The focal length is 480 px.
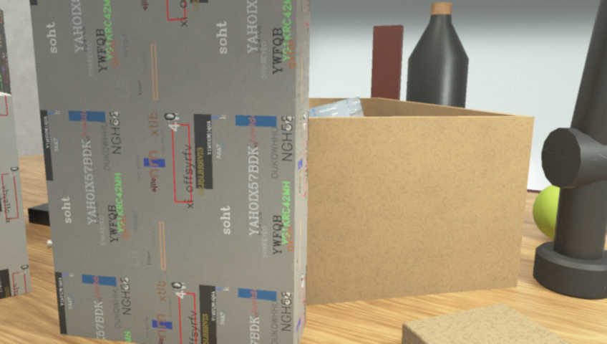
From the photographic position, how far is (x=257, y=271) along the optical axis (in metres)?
0.34

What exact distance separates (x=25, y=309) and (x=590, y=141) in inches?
20.78

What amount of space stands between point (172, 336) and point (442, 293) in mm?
255

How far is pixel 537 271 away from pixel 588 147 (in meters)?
0.14

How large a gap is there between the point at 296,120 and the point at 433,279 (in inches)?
9.21

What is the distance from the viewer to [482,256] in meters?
0.47

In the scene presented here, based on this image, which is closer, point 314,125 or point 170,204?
point 170,204

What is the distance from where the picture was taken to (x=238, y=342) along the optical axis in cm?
35.8

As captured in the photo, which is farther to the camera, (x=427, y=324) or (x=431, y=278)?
(x=431, y=278)

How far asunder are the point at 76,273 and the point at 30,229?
0.33 metres

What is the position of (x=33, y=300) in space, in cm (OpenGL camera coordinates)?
(-24.8, -11.8, -44.3)

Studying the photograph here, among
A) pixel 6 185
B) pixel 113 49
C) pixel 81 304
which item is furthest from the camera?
pixel 6 185

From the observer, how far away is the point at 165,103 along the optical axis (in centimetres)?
33.3

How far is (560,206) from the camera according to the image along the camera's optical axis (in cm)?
47.7

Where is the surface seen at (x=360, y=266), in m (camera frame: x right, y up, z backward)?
(0.052, -0.086, -0.444)

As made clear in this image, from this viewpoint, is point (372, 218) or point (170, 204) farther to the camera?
point (372, 218)

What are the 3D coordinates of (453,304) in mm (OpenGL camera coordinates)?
(138, -122, -446)

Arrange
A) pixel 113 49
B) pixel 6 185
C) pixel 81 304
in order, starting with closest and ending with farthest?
pixel 113 49
pixel 81 304
pixel 6 185

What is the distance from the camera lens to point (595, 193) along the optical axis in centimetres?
45.1

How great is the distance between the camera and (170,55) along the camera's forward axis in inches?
12.84

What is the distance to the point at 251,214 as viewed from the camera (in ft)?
1.11

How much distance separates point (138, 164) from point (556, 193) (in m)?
0.50

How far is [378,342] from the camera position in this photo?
38.0 centimetres
